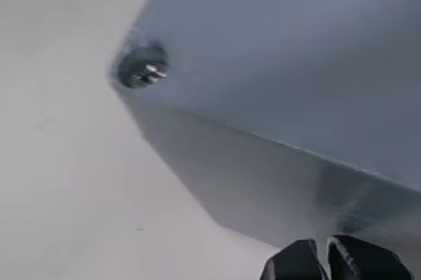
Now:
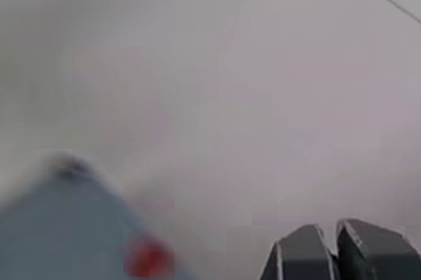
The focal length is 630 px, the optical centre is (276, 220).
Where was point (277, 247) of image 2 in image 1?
on the gripper
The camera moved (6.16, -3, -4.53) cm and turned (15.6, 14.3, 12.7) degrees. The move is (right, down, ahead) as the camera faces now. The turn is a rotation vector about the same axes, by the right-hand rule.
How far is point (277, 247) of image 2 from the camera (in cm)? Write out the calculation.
Match in image 1: it moves with the camera, so can't triangulate
Depth ≈ 8.0 cm
